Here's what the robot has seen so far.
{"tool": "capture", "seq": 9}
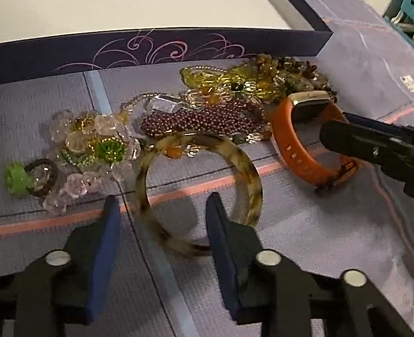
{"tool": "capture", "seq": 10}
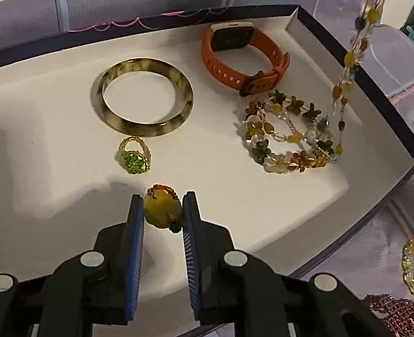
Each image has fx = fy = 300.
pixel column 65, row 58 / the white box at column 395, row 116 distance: 26.3cm
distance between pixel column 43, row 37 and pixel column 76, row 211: 11.4cm
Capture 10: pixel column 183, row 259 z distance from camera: 14.6cm
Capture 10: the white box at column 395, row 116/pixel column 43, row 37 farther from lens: The white box at column 395, row 116
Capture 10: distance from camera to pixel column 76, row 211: 14.1cm
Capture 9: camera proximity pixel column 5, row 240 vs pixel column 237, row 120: Pixel column 5, row 240
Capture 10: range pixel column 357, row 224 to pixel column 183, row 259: 9.7cm
